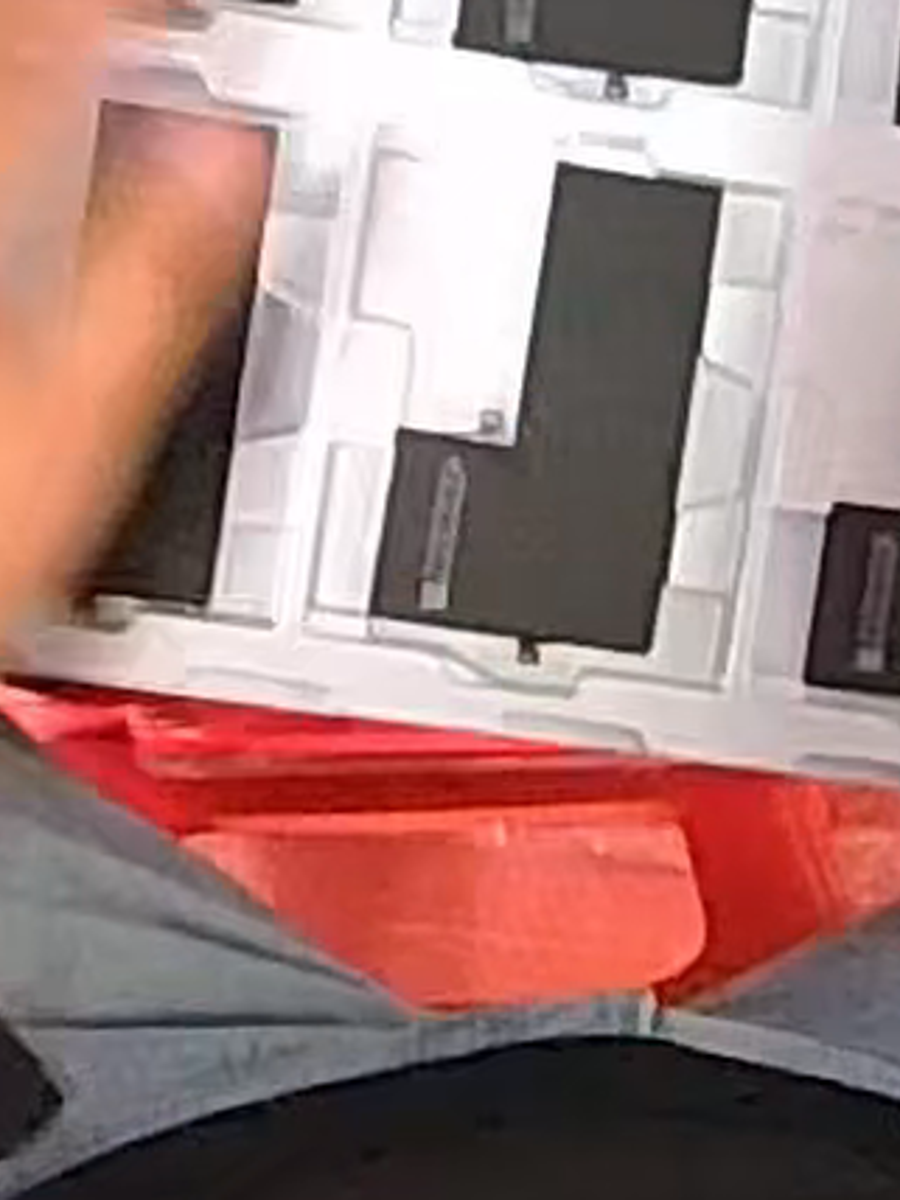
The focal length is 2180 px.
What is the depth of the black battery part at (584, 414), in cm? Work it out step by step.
Opposite edges: (578, 166), (510, 637)
Actual span ≈ 11.0 cm
Apparent span = √((578 − 510)² + (637 − 166)²) = 476 px
Depth = focal length × actual span / apparent span = 2180 × 11.0 / 476 = 50.4 cm
